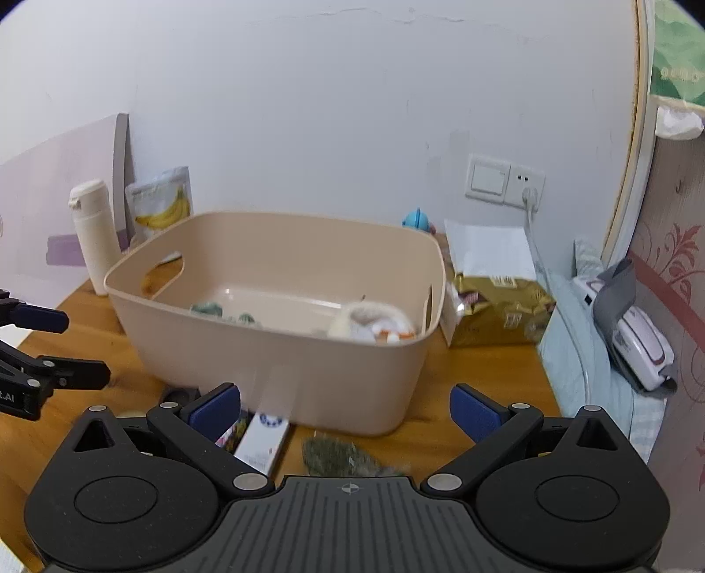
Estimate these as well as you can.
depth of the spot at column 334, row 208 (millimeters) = 665
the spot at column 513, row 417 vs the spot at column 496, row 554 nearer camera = spot at column 496, row 554
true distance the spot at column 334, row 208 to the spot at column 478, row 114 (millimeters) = 356
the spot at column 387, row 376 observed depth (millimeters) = 204
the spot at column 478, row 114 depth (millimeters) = 517
